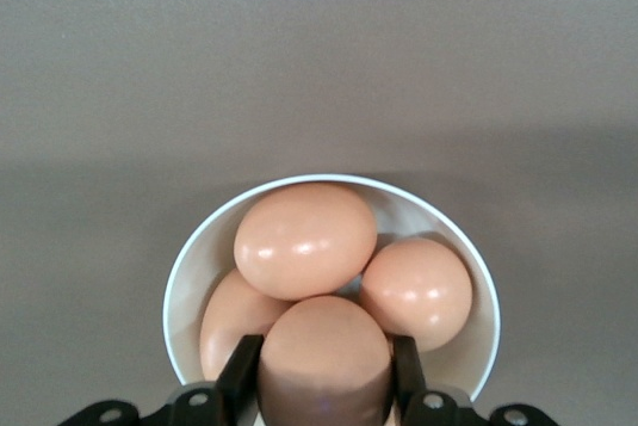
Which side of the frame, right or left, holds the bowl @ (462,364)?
right
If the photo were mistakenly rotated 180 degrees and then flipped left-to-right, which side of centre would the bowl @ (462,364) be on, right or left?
right
